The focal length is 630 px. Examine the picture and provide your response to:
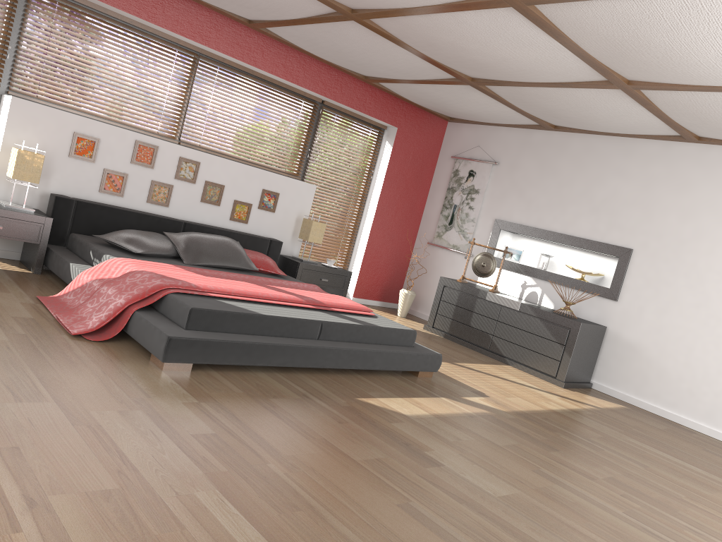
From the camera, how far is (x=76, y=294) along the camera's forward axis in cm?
386

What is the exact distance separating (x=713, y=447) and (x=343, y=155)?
4.52 m

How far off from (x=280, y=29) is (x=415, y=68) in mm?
1203

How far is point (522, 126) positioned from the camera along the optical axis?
260 inches

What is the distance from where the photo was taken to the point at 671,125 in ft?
16.5

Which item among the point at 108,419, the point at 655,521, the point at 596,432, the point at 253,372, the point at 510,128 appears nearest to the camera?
the point at 108,419

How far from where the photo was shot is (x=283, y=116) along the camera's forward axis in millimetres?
6407

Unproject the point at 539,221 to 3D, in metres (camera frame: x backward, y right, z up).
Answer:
(-6.62, 1.89, 0.53)

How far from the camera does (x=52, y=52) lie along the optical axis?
496 centimetres

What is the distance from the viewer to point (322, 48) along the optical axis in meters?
5.45

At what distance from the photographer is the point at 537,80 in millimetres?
4772

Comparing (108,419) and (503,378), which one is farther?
(503,378)

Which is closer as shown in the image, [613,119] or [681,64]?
[681,64]

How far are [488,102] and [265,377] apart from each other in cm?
368

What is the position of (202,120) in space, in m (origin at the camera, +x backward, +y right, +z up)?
(-5.91, -1.50, 1.42)

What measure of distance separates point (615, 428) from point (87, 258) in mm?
4031

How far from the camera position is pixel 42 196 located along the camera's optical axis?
4854 millimetres

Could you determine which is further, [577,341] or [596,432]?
[577,341]

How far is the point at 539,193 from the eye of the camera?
6677mm

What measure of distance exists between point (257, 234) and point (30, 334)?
3172mm

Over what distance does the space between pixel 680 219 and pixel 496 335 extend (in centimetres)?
196

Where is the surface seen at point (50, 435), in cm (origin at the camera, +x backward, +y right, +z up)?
(-217, -108, -57)

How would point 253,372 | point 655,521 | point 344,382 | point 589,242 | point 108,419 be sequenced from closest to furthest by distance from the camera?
point 108,419
point 655,521
point 253,372
point 344,382
point 589,242
